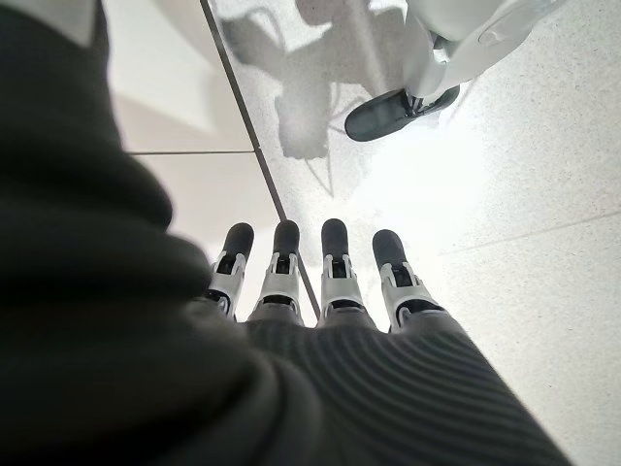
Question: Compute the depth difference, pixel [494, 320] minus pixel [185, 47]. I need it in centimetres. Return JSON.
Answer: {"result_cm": 14.6}

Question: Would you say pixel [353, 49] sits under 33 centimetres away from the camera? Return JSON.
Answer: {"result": false}

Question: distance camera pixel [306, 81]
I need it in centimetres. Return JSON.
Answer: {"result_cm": 49.9}

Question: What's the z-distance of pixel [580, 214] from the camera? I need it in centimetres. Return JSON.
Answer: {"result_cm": 44.5}

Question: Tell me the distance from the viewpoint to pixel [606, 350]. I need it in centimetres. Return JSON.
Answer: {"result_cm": 47.1}

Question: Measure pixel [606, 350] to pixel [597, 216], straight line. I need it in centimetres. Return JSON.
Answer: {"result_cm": 24.1}

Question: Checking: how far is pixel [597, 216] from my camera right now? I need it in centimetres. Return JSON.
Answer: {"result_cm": 44.0}

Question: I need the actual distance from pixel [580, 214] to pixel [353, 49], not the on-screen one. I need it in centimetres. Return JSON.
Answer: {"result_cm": 44.9}

